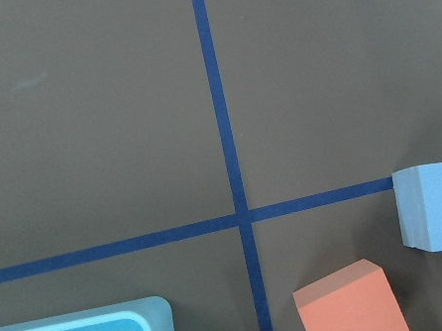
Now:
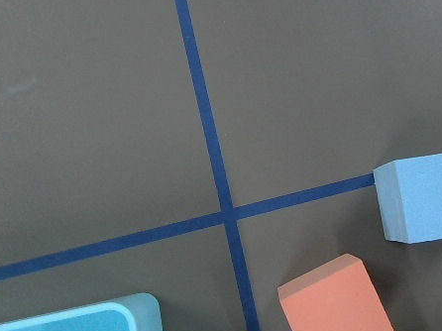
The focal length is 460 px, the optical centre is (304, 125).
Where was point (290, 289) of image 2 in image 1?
[308, 296]
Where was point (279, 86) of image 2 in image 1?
[297, 85]
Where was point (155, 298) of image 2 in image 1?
[168, 304]
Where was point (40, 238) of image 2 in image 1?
[49, 238]
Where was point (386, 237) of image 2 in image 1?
[405, 243]
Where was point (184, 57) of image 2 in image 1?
[199, 54]
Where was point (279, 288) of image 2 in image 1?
[295, 294]
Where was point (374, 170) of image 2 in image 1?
[393, 174]
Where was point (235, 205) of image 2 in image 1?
[250, 207]
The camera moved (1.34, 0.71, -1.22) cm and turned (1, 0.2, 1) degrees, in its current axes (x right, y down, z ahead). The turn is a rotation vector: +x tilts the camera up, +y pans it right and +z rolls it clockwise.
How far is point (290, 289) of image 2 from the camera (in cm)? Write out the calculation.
Same point in image 1: (308, 296)
Lens distortion: small
With the camera's turn undone = (308, 296) rotated by (-1, -0.2, -1) degrees = (309, 305)
Disparity in x = 309 - 290 = 19 px
Pixels from centre = 309 - 304 = 5 px
Depth = (focal length * move right - pixels from centre * move ahead) / disparity = (460 * 1.34 - 5 * (-1.22)) / 19 = (616.4 - (-6.1)) / 19 = 622.5 / 19 = 32.8 cm
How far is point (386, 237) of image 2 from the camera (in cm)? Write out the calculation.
Same point in image 1: (405, 243)
Lens distortion: small
With the camera's turn undone = (405, 243) rotated by (-1, -0.2, -1) degrees = (406, 250)
Disparity in x = 406 - 386 = 20 px
Pixels from centre = 406 - 304 = 102 px
Depth = (focal length * move right - pixels from centre * move ahead) / disparity = (460 * 1.34 - 102 * (-1.22)) / 20 = (616.4 - (-124.44)) / 20 = 740.84 / 20 = 37.0 cm
